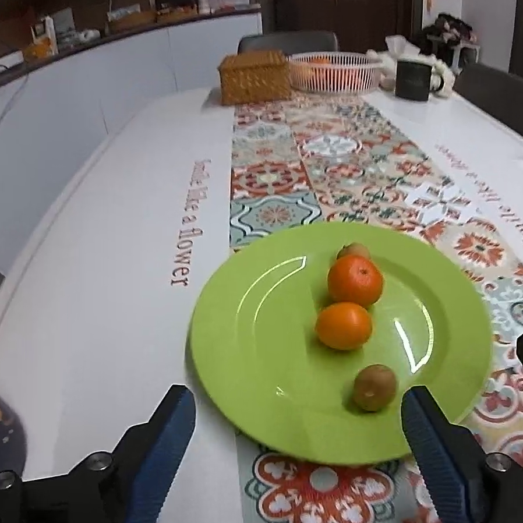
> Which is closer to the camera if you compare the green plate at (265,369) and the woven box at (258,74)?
The closer one is the green plate.
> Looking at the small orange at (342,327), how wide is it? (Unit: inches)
Best guess: 1.5 inches.
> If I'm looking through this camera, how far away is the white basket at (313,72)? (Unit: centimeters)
About 72.4 centimeters.
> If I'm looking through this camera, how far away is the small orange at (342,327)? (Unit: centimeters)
The small orange at (342,327) sits about 23.1 centimeters away.
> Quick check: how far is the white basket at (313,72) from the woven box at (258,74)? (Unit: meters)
Looks like 0.144 meters.
